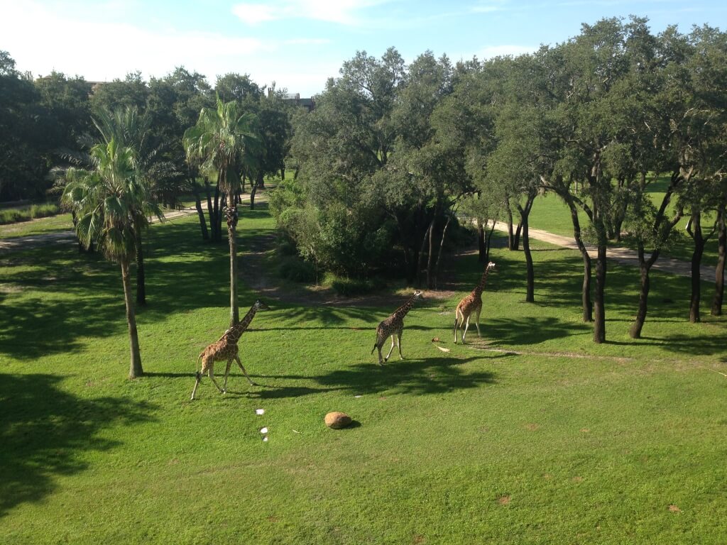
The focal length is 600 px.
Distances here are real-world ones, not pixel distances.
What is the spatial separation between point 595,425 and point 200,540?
33.6ft

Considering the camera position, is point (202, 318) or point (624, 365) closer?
point (624, 365)

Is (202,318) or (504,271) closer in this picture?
(202,318)

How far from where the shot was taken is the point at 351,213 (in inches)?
1352

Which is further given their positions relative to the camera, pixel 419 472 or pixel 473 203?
pixel 473 203

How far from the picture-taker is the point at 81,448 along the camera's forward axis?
16.1m

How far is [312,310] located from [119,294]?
11.6 m

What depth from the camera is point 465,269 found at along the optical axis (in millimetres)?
39188

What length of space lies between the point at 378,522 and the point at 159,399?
32.8 feet

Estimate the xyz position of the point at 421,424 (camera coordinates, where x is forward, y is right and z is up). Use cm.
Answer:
(1658, 161, -422)

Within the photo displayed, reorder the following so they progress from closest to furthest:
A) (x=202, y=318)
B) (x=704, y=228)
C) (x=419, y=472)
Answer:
(x=419, y=472), (x=202, y=318), (x=704, y=228)

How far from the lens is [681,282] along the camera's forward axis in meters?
32.2

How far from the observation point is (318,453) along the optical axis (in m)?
15.2

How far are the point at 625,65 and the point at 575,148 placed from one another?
3.74 meters

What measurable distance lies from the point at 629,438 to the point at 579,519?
13.0 ft

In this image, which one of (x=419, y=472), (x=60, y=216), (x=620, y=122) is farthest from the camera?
(x=60, y=216)

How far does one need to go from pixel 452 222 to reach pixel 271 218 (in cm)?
2329

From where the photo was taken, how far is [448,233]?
45625 millimetres

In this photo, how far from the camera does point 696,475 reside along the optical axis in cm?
1289

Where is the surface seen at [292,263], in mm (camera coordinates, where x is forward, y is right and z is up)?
(37438, -4487, 558)

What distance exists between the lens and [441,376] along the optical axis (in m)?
20.5

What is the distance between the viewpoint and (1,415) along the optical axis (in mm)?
18266

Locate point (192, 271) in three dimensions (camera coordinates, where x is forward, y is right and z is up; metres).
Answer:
(39.09, -11.21, 0.07)
